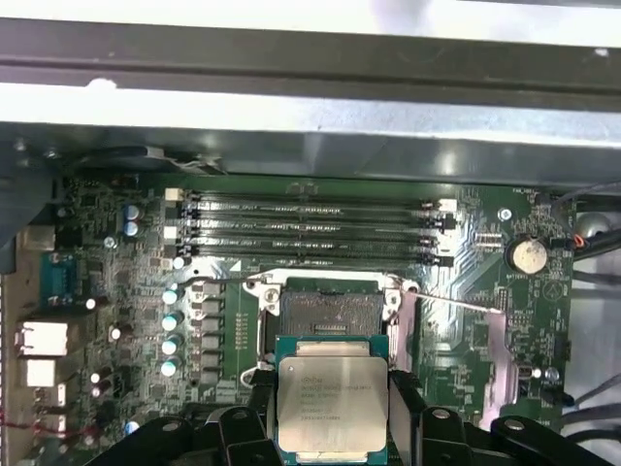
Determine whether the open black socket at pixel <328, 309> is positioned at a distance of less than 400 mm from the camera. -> yes
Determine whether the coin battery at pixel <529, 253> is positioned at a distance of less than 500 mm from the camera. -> yes
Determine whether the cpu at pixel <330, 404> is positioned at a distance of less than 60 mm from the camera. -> no
